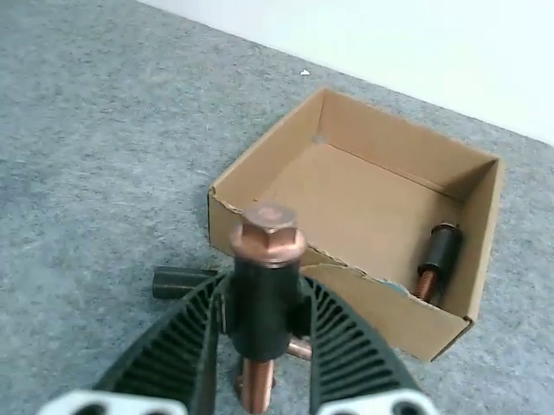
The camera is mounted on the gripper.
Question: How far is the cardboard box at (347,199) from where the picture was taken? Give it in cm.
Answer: Approx. 30.7cm

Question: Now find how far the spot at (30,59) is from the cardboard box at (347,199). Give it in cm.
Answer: Approx. 34.0cm

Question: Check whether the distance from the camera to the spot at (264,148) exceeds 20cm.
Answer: Yes

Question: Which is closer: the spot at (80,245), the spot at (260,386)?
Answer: The spot at (260,386)

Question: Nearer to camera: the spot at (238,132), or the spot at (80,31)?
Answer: The spot at (238,132)

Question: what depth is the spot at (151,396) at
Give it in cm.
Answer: Approx. 7.7cm

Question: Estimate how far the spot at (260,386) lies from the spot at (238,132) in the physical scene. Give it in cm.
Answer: Approx. 26.1cm

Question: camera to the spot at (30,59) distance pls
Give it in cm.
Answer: Approx. 38.4cm

